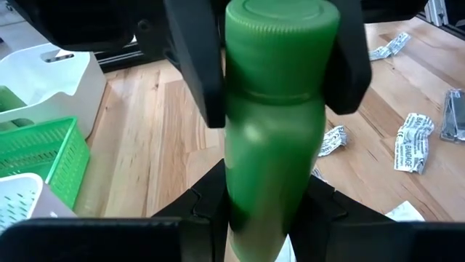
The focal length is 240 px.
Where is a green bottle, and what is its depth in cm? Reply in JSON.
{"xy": [281, 31], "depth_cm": 4.3}
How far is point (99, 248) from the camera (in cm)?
3.5
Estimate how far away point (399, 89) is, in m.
0.314
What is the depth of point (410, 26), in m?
0.419
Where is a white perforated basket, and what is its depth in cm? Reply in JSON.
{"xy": [39, 206], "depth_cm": 16.8}
